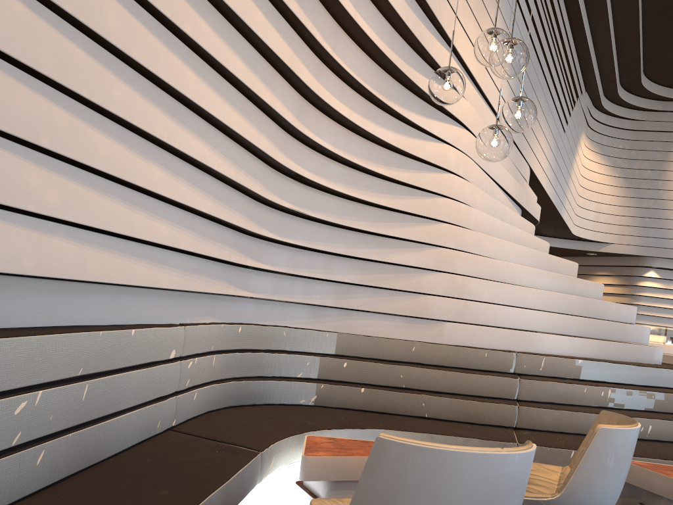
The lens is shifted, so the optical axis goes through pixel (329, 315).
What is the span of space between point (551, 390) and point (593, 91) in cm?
758

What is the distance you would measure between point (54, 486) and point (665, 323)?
1228 cm

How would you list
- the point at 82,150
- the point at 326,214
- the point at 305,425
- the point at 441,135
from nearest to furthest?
the point at 82,150, the point at 305,425, the point at 326,214, the point at 441,135

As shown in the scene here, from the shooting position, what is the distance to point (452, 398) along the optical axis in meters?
4.12

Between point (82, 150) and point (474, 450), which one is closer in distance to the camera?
point (474, 450)

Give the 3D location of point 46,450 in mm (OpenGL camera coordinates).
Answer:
(-932, -443, -1906)

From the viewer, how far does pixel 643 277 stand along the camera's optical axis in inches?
445

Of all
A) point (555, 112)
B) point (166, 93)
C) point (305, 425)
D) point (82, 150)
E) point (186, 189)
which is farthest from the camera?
point (555, 112)

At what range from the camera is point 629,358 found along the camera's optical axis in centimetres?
519

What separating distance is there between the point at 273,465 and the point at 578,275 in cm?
1110

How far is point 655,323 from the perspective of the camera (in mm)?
11590

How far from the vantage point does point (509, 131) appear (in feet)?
8.61

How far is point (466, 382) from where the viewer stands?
4234 mm

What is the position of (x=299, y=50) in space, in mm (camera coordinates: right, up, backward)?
(-144, 1250, -2736)

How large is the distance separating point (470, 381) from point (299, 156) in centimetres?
208

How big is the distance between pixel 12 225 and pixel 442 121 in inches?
124

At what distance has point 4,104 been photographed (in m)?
1.47

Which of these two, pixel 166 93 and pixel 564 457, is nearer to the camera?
pixel 166 93

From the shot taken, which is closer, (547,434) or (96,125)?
(96,125)

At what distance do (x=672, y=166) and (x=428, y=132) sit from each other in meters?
9.03

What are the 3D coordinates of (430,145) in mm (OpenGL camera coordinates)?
(699, 1172, -4008)

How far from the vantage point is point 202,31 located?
211cm

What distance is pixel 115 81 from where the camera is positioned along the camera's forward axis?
5.98 ft
